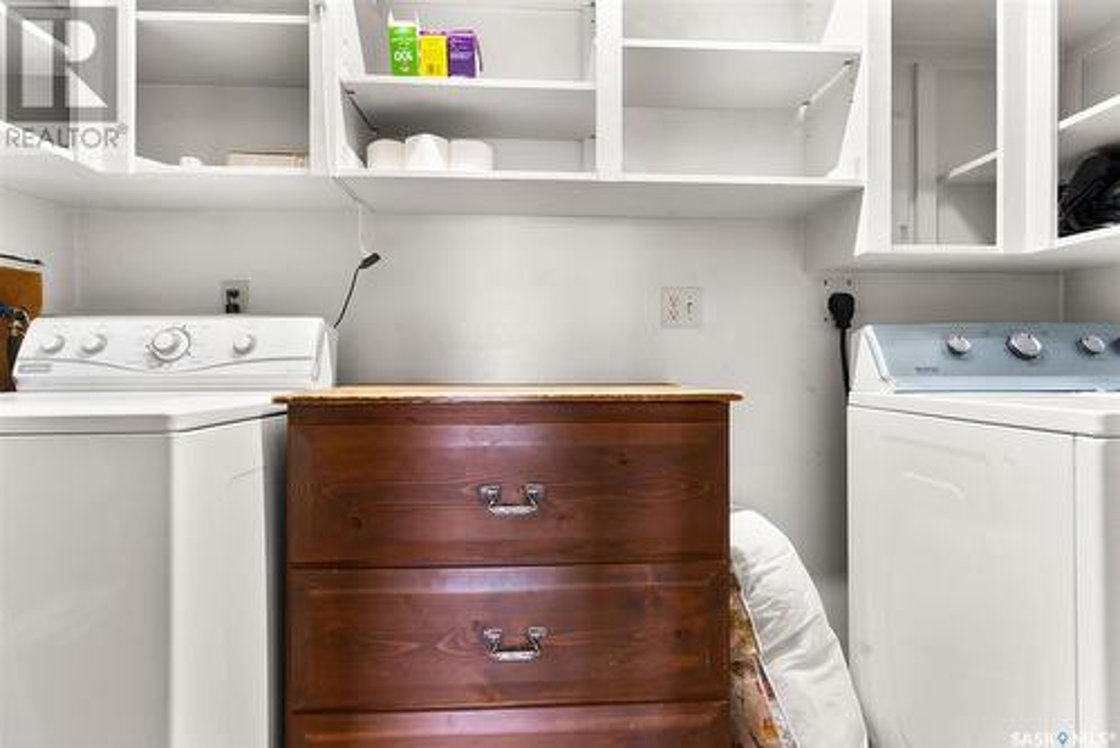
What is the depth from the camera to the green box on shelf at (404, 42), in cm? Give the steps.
Edge pixels: (402, 19), (402, 76)
Actual size parallel to the image plane ≈ 12.1 cm
Size in the image = 76 - 19 = 57 px
Focal length ≈ 660 px
Distance = focal length * actual size / size in the image = 660 * 12.1 / 57 = 140.1 cm
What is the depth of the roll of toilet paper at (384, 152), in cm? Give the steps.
Edge pixels: (365, 153), (404, 153)
Actual size parallel to the image plane ≈ 8.6 cm
Size in the image = 404 - 365 = 39 px
Distance = focal length * actual size / size in the image = 660 * 8.6 / 39 = 145.5 cm
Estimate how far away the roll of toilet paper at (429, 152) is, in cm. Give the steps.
Edge pixels: (404, 152), (449, 152)
Actual size parallel to the image plane ≈ 9.6 cm
Size in the image = 449 - 404 = 45 px
Distance = focal length * actual size / size in the image = 660 * 9.6 / 45 = 140.8 cm
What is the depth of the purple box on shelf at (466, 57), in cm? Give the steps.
Edge pixels: (464, 30), (464, 78)
Actual size parallel to the image plane ≈ 10.4 cm
Size in the image = 78 - 30 = 48 px
Distance = focal length * actual size / size in the image = 660 * 10.4 / 48 = 143.0 cm
